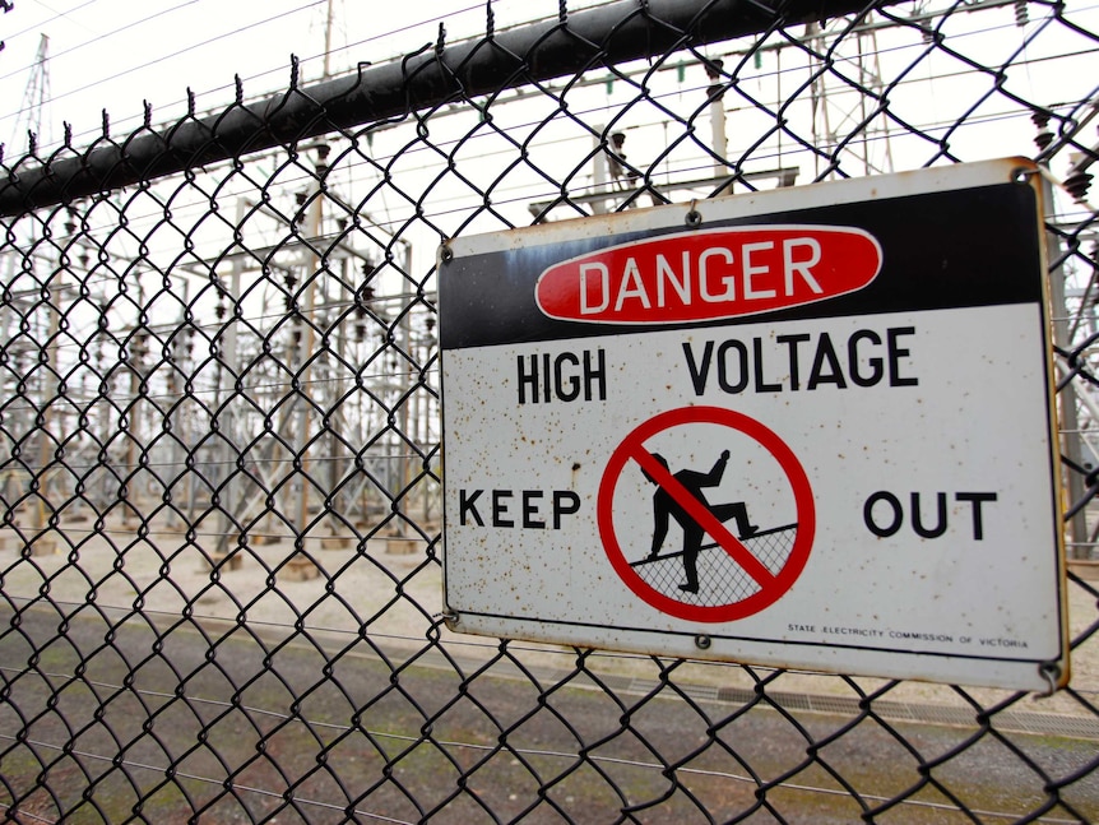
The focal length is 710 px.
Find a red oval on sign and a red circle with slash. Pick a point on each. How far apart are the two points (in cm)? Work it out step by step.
Red oval on sign: at (710, 274), depth ~ 52.6 cm
Red circle with slash: at (704, 517), depth ~ 51.4 cm
Offset in the image plane ~ 17.8 cm
Depth offset = 52.6 - 51.4 = 1.2 cm
Distance = sqrt(offset in the image plane**2 + depth offset**2) = sqrt(17.8**2 + 1.2**2) = 17.8 cm
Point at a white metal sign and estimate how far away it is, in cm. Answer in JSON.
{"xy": [761, 430], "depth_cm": 50.5}
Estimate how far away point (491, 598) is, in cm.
58.5
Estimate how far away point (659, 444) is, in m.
0.53
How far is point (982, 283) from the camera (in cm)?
46.7
